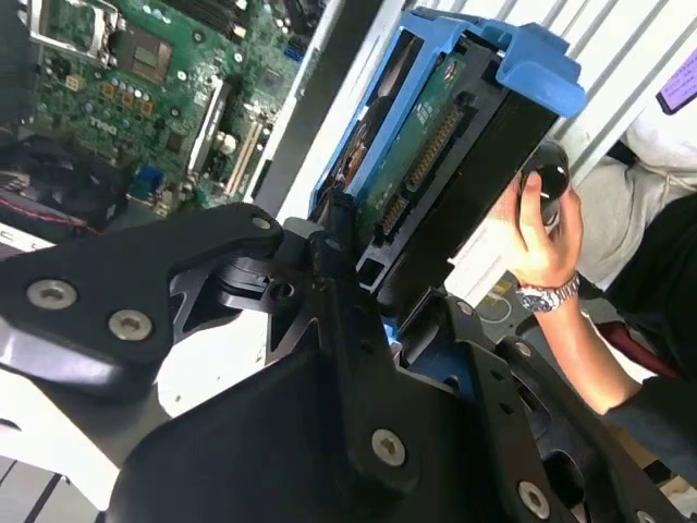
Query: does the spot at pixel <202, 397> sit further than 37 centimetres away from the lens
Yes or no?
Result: yes
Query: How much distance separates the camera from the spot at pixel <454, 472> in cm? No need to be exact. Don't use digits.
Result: seven centimetres
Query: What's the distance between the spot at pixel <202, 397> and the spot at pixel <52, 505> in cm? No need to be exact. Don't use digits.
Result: eighty-nine centimetres
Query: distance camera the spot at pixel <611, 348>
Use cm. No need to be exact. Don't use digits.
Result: ninety-two centimetres
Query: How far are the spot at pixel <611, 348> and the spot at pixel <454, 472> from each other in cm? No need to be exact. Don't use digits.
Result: one hundred three centimetres
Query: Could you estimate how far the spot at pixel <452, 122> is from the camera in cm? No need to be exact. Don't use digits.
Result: eleven centimetres
